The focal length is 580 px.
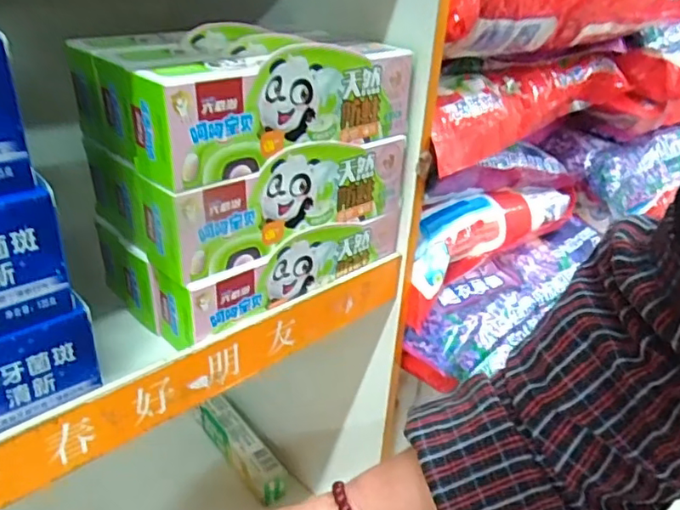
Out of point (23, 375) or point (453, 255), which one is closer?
point (23, 375)

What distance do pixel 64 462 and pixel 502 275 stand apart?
33.3 centimetres

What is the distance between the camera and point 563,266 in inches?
19.12

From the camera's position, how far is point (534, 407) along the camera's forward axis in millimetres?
312

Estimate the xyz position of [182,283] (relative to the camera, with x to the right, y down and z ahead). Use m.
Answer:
(-0.077, 0.014, 0.281)

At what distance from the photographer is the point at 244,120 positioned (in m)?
0.268

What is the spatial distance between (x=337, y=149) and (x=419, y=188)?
0.256 feet

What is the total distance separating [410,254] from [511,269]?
0.115 metres

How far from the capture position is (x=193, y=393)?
305 mm

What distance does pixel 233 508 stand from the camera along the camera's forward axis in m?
0.578

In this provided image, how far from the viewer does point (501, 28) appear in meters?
0.369

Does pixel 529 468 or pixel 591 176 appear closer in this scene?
pixel 529 468

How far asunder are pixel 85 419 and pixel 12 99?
0.468 ft

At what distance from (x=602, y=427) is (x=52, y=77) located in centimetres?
45.2

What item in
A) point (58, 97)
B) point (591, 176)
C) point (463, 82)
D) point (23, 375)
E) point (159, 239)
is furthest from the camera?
point (591, 176)

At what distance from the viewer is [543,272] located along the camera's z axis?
47.2 cm

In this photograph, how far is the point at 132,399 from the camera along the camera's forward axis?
0.277 meters

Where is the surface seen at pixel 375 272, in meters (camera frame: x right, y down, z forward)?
(0.023, 0.011, 0.380)

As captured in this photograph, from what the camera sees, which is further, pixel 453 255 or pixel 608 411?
pixel 453 255

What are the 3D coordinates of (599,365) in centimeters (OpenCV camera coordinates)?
(13.5, 5.8, 29.9)

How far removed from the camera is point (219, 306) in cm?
29.9

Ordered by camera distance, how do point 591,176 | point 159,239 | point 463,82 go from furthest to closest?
point 591,176, point 463,82, point 159,239

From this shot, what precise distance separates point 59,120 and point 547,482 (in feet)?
1.482
